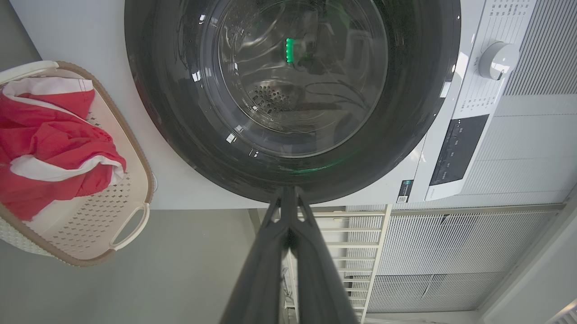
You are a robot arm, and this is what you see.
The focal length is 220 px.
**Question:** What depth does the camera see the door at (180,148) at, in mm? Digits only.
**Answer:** 402

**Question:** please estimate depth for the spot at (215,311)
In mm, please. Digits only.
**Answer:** 1111

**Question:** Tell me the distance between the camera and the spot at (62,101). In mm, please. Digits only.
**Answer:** 322

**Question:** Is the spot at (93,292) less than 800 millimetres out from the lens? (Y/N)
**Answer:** Y

